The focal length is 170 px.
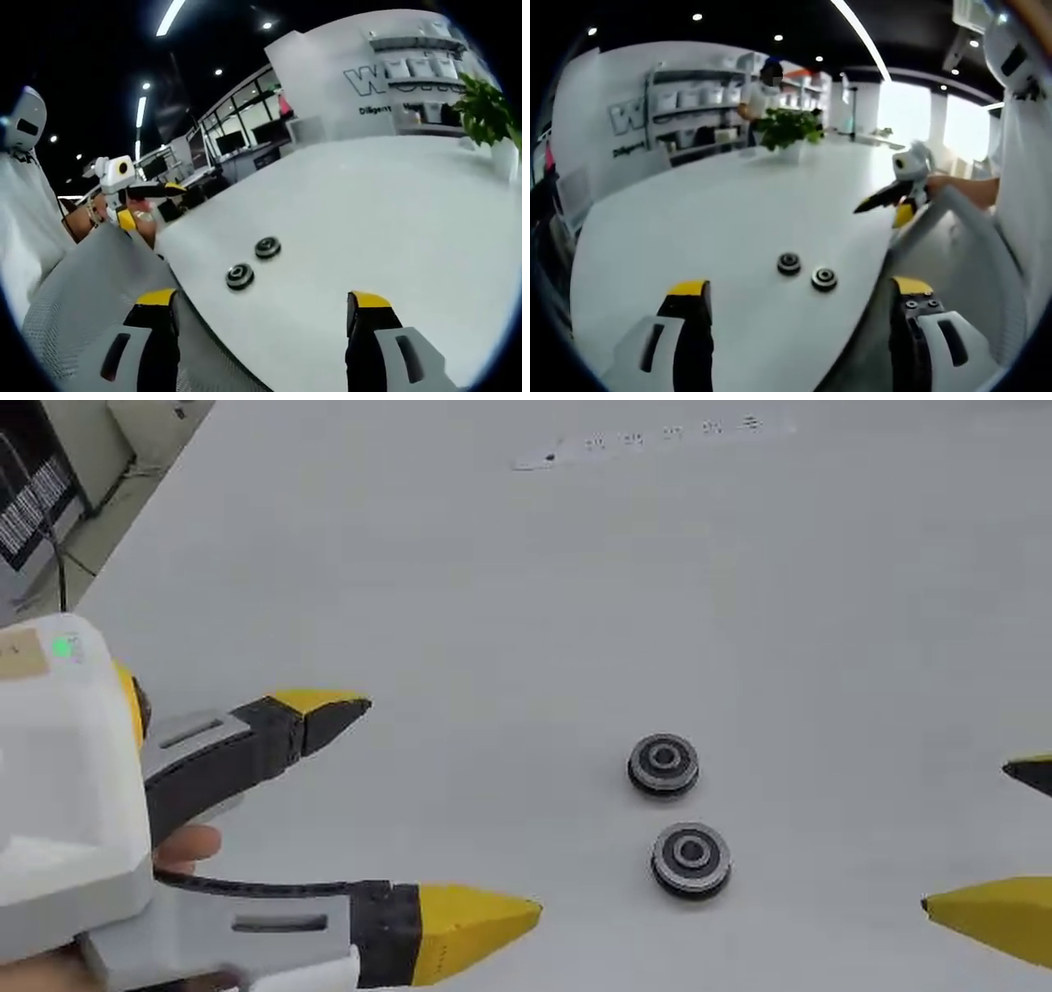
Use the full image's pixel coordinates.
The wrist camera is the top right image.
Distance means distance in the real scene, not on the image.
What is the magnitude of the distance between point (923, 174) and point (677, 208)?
2.214ft

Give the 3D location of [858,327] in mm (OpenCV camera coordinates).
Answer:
(95, 193, 198)

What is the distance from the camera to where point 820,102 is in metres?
4.20

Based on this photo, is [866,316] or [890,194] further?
[890,194]

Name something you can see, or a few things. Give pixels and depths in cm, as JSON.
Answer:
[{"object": "potted plant", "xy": [789, 130], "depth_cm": 83.2}, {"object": "person", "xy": [763, 90], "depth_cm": 145.0}]

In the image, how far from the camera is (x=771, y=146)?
889 millimetres

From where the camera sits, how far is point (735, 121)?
275.4 centimetres

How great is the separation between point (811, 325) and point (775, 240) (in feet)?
0.67

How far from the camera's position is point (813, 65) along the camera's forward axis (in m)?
3.65

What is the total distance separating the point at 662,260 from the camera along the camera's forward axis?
276 millimetres

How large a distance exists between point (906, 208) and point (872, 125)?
5.34 m

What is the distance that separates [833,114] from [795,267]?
5.48m

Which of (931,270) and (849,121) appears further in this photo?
(849,121)

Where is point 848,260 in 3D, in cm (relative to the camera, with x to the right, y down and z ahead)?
(10.2, 11.7, 31.6)

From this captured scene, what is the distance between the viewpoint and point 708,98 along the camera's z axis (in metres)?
1.74

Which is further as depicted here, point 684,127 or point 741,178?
point 684,127

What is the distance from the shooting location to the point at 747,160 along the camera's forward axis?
0.99m

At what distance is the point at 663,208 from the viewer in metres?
0.46
